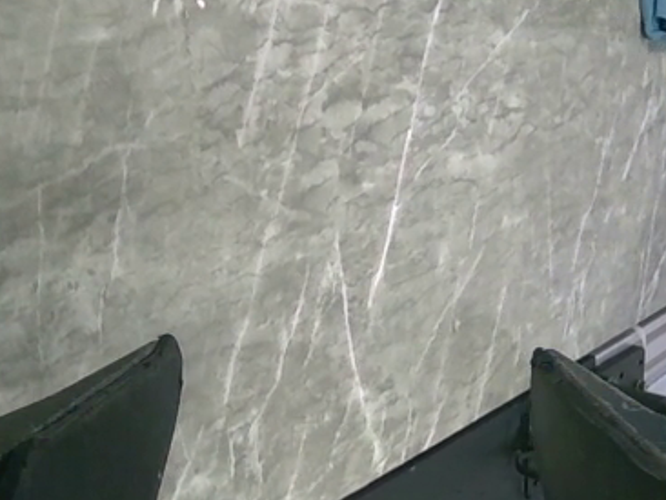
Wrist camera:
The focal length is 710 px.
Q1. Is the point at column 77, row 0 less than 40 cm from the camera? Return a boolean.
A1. true

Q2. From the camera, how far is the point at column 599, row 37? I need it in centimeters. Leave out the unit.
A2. 52.5

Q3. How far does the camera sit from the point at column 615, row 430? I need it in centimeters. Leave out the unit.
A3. 9.5

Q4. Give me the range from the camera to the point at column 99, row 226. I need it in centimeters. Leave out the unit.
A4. 27.6

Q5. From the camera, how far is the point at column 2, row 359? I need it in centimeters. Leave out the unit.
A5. 25.7

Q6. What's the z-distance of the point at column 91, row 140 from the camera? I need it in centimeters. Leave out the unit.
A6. 27.1

